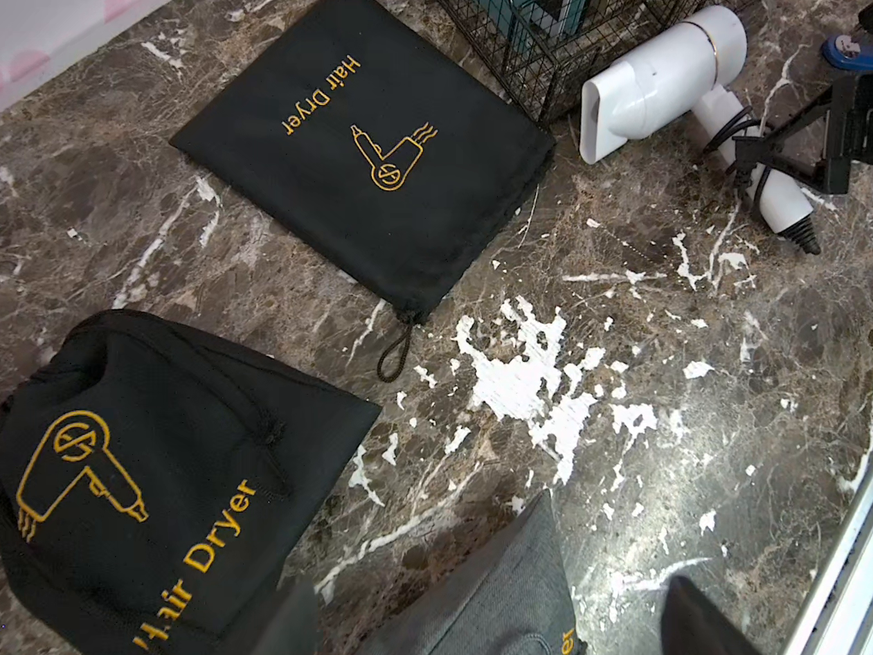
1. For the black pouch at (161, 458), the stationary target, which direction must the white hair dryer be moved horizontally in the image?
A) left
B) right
A
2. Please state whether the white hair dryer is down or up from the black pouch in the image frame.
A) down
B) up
B
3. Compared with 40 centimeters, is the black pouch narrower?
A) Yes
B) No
A
